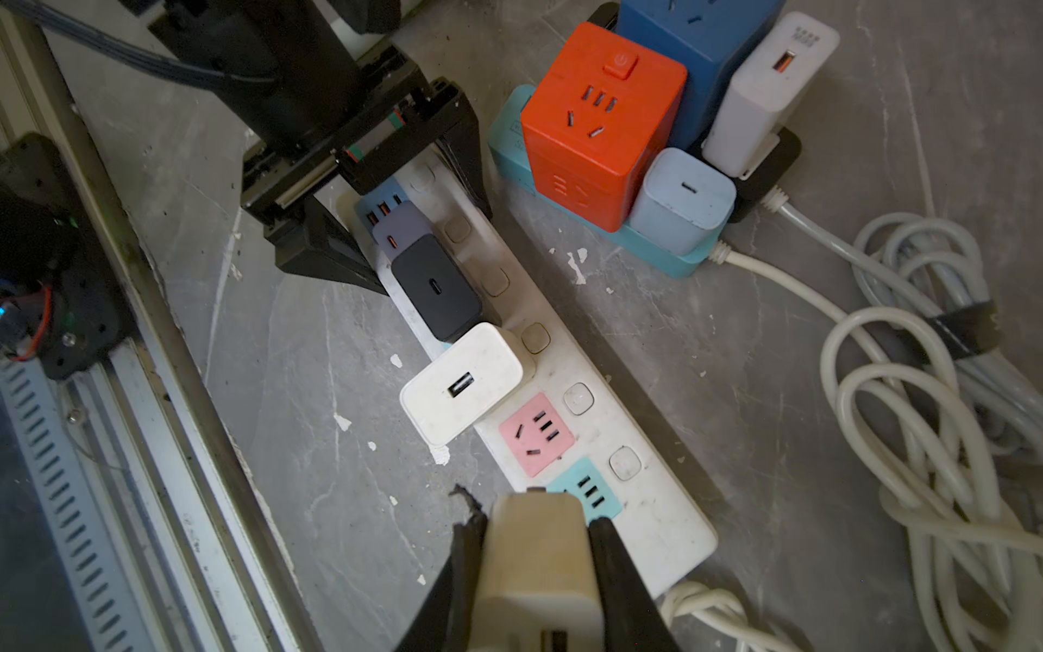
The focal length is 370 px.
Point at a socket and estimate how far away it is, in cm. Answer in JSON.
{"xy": [538, 436], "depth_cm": 21.1}
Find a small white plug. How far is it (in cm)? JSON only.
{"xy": [483, 368], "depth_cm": 16.4}
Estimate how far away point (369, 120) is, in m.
0.168
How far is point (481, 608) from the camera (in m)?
0.068
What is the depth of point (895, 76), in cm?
24.7
